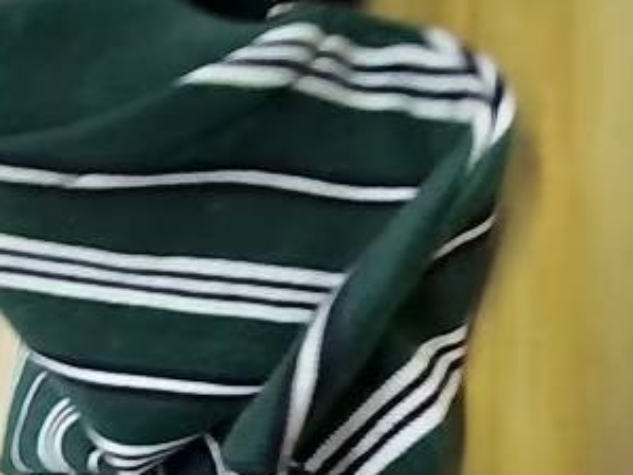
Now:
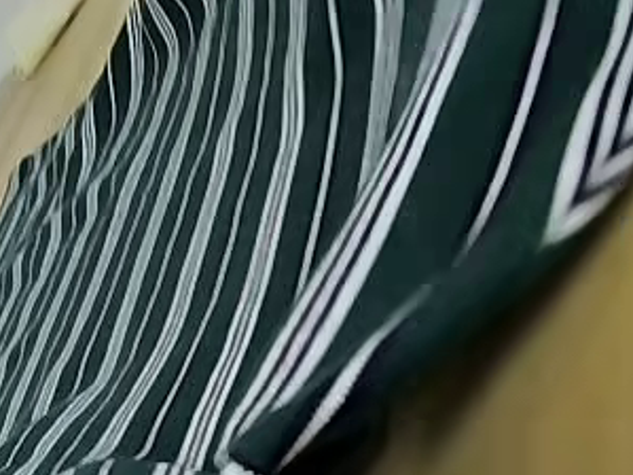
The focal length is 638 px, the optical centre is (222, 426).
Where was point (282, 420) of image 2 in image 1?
on the gripper
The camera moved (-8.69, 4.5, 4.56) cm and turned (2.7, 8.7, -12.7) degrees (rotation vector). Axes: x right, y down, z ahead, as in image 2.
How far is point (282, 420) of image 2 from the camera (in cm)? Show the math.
Same point in image 1: it moves with the camera, so can't triangulate
Estimated depth ≈ 9.7 cm
